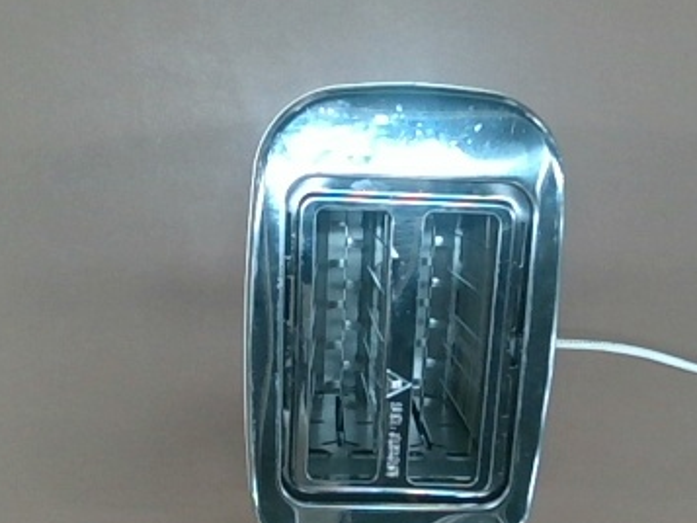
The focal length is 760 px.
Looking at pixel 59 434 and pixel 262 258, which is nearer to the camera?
pixel 262 258

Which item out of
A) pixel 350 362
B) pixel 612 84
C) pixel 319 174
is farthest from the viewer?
pixel 612 84

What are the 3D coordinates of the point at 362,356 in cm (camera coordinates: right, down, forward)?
(0.7, 5.0, 39.2)

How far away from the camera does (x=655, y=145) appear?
0.551 meters

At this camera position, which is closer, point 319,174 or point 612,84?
point 319,174

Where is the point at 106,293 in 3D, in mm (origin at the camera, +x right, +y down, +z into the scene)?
(-177, 24, 546)

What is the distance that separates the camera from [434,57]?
538 mm

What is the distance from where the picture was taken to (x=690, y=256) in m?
0.560

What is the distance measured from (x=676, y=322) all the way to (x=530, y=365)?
0.791 feet

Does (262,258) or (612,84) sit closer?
(262,258)

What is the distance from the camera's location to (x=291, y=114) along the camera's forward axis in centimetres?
36.4

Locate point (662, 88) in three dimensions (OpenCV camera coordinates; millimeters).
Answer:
(219, -119, 546)

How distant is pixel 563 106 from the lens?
0.545m

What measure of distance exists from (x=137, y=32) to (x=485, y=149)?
0.286 metres

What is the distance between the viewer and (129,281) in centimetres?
54.6

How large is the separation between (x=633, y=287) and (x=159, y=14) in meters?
0.388

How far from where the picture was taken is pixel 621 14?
1.770 ft

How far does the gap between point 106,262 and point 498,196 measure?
1.005ft

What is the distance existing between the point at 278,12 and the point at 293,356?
0.877 ft

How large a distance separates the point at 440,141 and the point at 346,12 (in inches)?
8.28

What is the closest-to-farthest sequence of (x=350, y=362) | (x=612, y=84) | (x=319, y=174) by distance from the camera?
(x=319, y=174) → (x=350, y=362) → (x=612, y=84)

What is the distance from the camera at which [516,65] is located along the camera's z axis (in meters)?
0.540

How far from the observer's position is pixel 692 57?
1.786ft
